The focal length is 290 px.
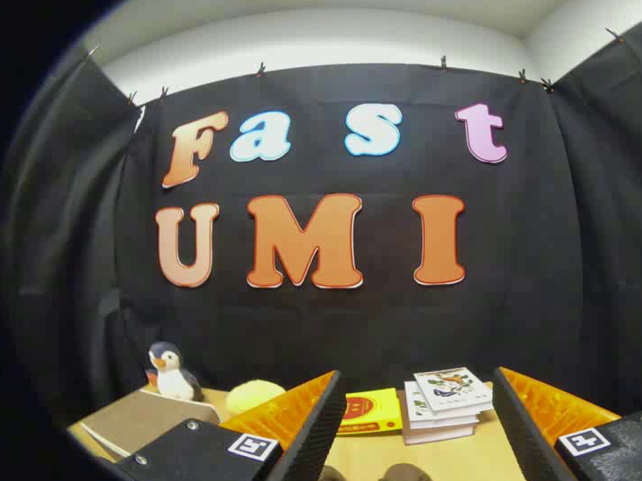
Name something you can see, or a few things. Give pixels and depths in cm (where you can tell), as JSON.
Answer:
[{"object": "toy penguin", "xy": [172, 372]}, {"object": "cardboard storage box", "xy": [146, 421]}, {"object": "yellow booklet", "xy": [368, 412], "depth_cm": 53.7}]

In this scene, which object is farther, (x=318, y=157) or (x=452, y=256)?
(x=318, y=157)

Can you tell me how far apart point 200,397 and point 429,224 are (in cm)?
93.4

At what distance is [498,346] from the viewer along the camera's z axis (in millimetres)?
753

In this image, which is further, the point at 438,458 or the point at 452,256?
the point at 452,256

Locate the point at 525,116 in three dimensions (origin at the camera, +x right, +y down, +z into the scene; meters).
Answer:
(0.753, -0.593, 0.860)

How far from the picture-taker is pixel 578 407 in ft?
0.204

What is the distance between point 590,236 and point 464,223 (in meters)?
0.481

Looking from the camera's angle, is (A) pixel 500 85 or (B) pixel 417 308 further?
(A) pixel 500 85

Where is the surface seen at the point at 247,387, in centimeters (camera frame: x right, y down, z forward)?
(-20.1, 37.8, 60.0)

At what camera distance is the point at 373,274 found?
33.46 inches

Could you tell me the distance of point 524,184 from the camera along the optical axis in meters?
0.821

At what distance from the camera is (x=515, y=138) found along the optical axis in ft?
2.794

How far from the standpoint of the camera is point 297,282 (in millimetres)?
875

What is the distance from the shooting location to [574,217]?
0.739 metres

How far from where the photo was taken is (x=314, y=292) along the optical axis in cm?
86.6

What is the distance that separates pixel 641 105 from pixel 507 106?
1.812ft

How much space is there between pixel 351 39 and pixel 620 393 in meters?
1.963
